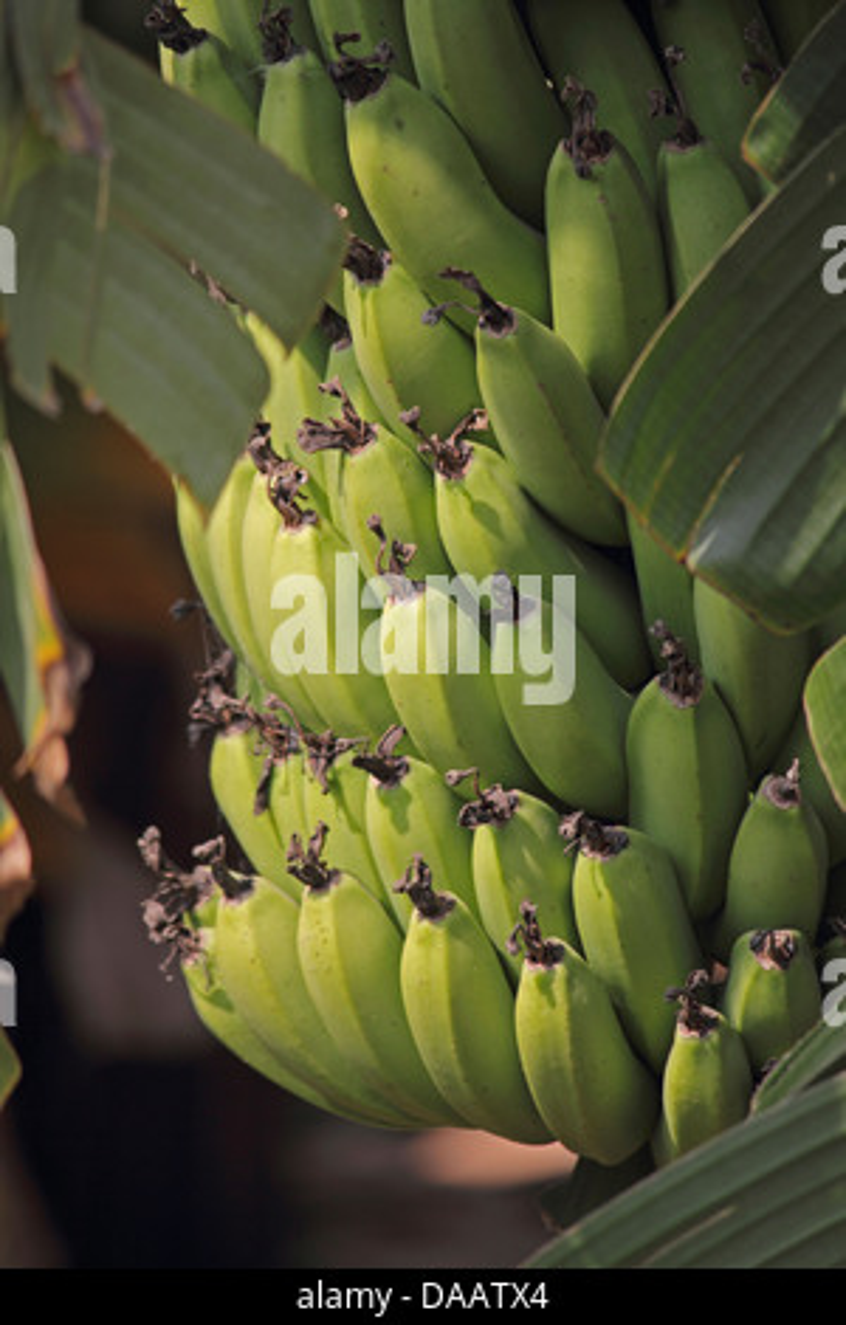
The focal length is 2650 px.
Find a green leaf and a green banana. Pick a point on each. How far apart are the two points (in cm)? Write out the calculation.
Green leaf: pixel (215, 195), depth ≈ 74.6 cm
Green banana: pixel (602, 252), depth ≈ 94.7 cm
Difference across the image ≈ 12.3 cm
Depth difference = 94.7 − 74.6 = 20.1 cm
Distance = √(difference across the image² + depth difference²) = √(12.3² + 20.1²) = 23.6 cm
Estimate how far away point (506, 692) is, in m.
0.96
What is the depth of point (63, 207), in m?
0.73
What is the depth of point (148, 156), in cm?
74.2
